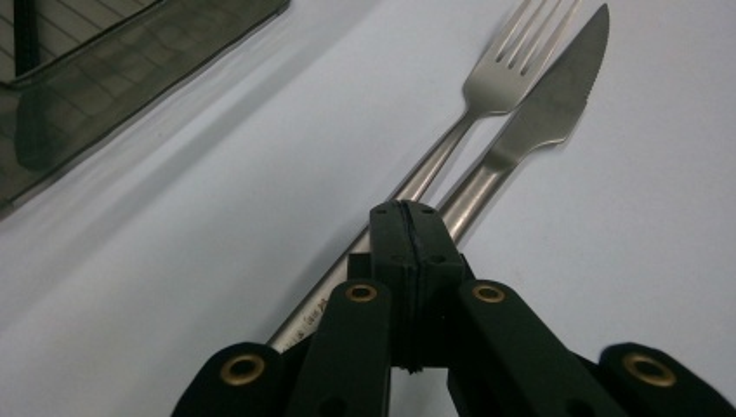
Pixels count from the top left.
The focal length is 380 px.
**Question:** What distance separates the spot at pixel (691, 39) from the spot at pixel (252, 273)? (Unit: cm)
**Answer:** It's about 22.2 cm.

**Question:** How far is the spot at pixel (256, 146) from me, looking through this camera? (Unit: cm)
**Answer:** The spot at pixel (256, 146) sits about 13.8 cm away.

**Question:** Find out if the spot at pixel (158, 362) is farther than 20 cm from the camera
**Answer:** nope

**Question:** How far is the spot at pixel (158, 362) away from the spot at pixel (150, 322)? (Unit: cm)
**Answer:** Roughly 1.2 cm in a straight line.

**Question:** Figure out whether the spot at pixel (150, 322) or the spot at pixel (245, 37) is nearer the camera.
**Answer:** The spot at pixel (150, 322) is the nearer one.

